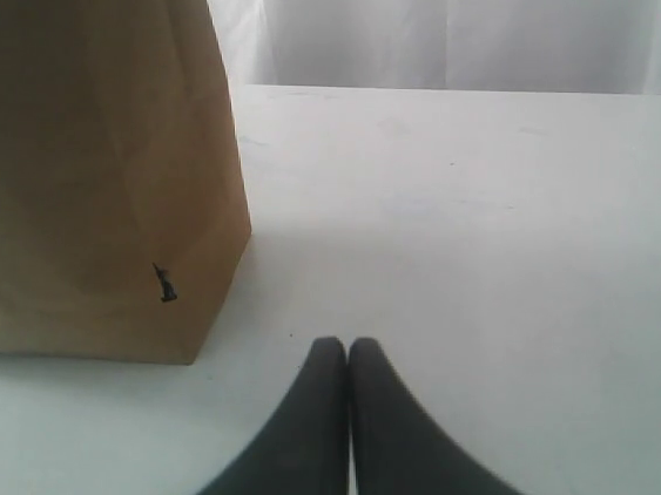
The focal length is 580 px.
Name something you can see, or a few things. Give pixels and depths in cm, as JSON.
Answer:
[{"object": "table", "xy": [490, 207], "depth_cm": 49.1}]

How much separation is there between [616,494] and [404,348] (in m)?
0.130

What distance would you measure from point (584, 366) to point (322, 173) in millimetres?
295

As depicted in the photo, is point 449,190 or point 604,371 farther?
point 449,190

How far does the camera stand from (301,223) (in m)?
0.474

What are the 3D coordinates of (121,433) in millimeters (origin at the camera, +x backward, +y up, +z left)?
(-303, -95, 107)

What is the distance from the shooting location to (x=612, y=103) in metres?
0.669

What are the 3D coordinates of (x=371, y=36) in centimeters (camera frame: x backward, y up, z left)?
(-77.5, 28.5, -5.5)

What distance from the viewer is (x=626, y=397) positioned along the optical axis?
322 mm

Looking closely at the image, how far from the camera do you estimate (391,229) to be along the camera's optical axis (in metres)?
0.466

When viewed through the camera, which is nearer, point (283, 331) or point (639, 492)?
point (639, 492)

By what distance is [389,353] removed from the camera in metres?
0.350

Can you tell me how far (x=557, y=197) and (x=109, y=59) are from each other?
0.385 metres

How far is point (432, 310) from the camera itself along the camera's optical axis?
38.3cm

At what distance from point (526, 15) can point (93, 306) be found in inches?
24.53

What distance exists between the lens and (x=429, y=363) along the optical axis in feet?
1.131

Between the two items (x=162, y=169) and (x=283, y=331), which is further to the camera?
(x=283, y=331)

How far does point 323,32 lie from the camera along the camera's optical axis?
789mm
